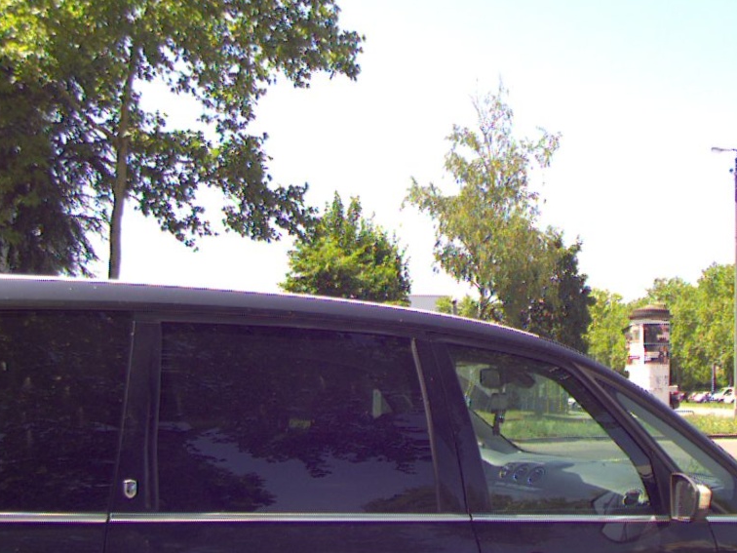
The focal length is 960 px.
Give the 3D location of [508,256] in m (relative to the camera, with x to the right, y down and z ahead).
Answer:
(5.59, -0.71, 38.55)

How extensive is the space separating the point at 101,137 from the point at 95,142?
214 millimetres

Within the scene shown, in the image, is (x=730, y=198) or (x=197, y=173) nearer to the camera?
(x=197, y=173)

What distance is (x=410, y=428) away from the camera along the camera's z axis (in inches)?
177

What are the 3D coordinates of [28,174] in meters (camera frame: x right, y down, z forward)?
(-7.26, -2.07, 20.83)

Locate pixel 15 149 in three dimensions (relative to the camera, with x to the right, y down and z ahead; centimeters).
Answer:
(-626, -212, 1733)

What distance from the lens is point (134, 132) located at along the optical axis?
57.3ft

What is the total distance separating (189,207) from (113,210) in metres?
2.46

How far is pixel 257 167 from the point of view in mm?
18188

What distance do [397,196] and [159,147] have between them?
79.5 feet

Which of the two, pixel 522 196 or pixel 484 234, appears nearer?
pixel 484 234

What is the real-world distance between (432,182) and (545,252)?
19.9 feet

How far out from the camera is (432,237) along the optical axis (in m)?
41.5

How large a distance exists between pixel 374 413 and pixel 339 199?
2987 cm

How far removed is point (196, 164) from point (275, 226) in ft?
7.40

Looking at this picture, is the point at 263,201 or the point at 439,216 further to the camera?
the point at 439,216

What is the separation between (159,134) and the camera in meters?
17.4

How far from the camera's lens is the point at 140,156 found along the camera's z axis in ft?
62.6

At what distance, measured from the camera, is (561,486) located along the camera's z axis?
3020 mm

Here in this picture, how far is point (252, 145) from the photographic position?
774 inches

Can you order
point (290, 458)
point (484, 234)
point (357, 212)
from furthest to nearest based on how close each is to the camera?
1. point (484, 234)
2. point (357, 212)
3. point (290, 458)

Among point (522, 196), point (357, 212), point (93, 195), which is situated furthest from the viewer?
point (522, 196)

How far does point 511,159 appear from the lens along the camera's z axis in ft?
131
